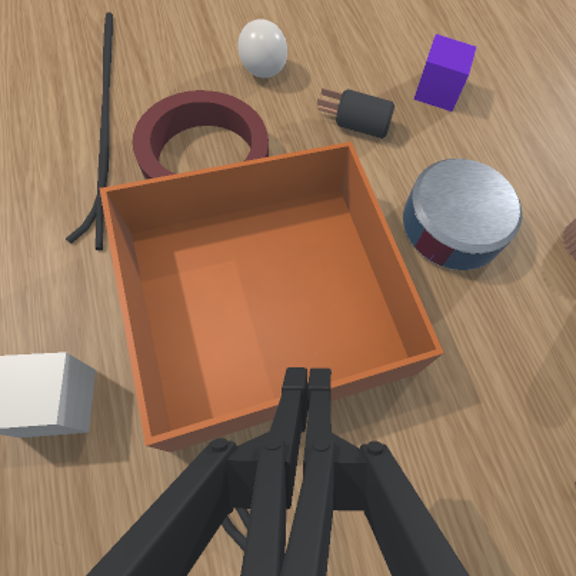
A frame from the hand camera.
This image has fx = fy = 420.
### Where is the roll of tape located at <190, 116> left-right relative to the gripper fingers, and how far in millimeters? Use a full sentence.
Measured left/right from the fingertips, the roll of tape located at <190, 116> sits 110 mm to the left.

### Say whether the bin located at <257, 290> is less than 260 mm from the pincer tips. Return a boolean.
True

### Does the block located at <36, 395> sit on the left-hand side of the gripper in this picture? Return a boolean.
True

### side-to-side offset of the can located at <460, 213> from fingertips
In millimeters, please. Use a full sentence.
The side-to-side move that centers the gripper on the can located at <460, 213> is 101 mm to the right.

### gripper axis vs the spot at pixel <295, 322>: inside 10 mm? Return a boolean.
False

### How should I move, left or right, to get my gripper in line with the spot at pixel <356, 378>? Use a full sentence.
To line up with the spot at pixel <356, 378>, the gripper must shift right.

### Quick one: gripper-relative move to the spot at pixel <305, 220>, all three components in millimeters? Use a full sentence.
Reaching the spot at pixel <305, 220> means the fingers travel 14 mm to the left, 43 mm up and 185 mm forward.

